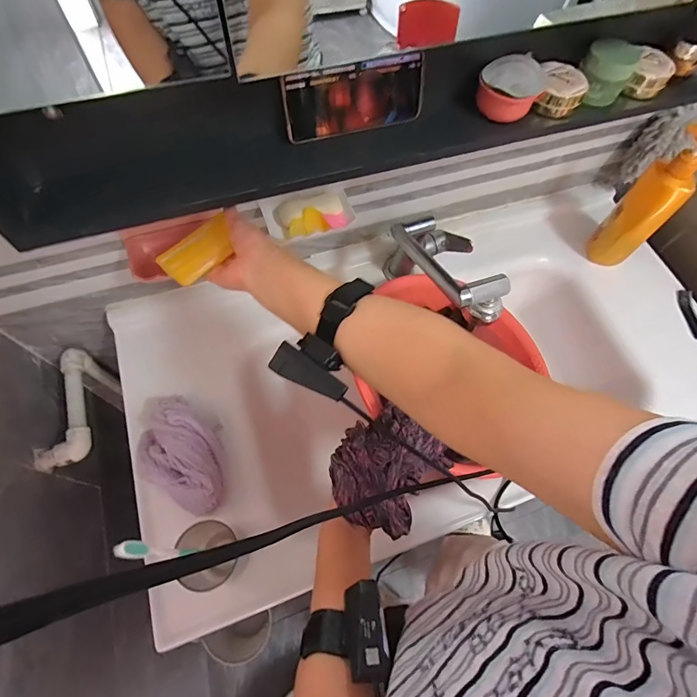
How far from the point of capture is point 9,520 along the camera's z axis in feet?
1.900

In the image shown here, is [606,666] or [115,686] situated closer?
[606,666]

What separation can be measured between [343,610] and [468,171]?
0.690 metres

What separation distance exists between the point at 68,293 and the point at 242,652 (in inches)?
43.06

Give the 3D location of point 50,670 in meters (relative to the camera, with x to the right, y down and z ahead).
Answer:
(-0.413, 0.448, 0.569)

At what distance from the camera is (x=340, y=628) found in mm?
381

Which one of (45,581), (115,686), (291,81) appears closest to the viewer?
(291,81)

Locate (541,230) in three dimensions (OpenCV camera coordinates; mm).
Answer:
(403, -245, 854)

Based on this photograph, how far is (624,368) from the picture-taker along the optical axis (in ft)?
2.515

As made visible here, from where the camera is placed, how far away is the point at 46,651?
1.878 ft

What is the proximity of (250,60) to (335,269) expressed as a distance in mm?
341

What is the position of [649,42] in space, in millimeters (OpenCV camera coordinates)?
(417, -424, 568)

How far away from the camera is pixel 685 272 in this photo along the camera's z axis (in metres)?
0.838

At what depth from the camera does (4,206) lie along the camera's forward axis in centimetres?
39.2

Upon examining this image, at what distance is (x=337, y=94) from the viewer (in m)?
0.464

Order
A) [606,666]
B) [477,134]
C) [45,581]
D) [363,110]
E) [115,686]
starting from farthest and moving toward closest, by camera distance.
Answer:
[115,686], [45,581], [477,134], [363,110], [606,666]

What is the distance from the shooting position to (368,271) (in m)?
0.779

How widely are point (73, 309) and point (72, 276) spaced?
0.097 meters

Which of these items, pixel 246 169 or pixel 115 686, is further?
pixel 115 686

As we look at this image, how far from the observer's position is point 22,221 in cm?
41.4

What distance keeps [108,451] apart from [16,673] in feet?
1.530

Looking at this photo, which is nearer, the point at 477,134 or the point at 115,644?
the point at 477,134

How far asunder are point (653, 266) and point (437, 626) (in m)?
0.809
